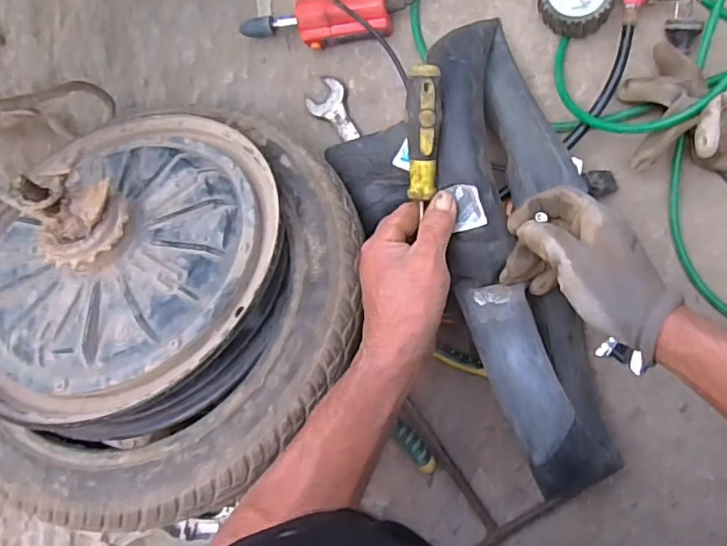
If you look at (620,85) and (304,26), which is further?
(304,26)

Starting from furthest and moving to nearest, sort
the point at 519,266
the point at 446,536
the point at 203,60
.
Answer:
the point at 203,60 > the point at 446,536 > the point at 519,266

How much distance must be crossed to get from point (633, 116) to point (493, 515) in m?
0.392

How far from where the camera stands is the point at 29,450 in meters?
0.480

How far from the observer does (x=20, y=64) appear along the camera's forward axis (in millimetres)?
679

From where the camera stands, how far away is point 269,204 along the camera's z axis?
0.487 m

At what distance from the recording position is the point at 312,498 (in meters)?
0.384

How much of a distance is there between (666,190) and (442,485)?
0.349 m

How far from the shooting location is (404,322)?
1.342 feet

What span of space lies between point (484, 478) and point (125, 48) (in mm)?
565

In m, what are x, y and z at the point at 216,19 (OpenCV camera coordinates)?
(-0.147, -0.265, 0.624)

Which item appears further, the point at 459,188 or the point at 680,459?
the point at 680,459

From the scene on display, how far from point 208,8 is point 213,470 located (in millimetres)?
455

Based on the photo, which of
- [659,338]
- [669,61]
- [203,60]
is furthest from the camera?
[203,60]

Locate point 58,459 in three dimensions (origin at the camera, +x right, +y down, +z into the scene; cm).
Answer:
(-20.9, 13.0, 47.3)

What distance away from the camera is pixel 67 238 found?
17.75 inches

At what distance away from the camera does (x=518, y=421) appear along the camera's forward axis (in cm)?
42.0

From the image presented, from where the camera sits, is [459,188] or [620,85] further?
[620,85]

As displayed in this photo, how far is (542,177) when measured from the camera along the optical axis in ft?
1.476

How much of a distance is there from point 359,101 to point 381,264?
22.8 cm

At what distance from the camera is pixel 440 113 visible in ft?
1.420

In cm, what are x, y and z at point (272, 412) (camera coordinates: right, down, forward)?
(-6.0, 9.7, 43.8)

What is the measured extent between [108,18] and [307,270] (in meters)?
0.394
